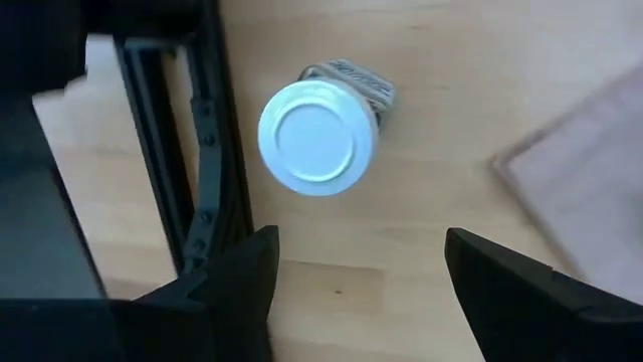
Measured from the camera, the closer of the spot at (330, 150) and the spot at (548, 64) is the spot at (330, 150).
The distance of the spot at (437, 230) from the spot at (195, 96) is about 19.2 cm.
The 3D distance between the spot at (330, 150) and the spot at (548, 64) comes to 15.0 cm.
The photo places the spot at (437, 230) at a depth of 23.9 cm.
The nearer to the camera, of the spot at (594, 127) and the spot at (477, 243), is the spot at (477, 243).
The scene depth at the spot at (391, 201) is 23.8 cm.
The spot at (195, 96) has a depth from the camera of 21.1 cm.
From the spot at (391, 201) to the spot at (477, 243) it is 14.9 cm.
